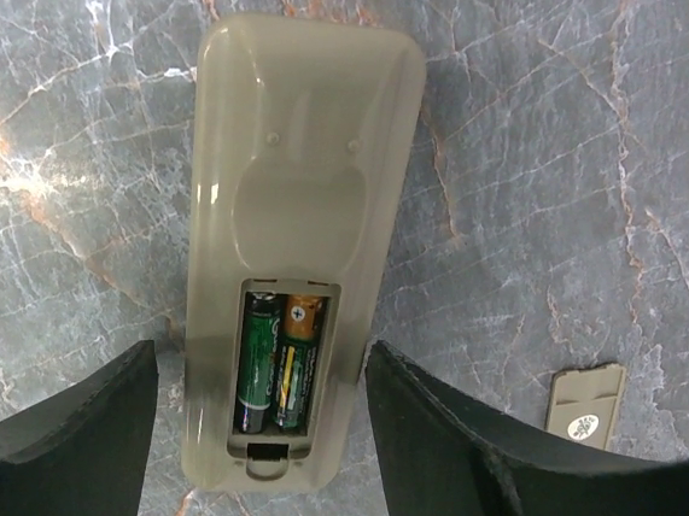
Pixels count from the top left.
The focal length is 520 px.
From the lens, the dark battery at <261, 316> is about 130mm away.
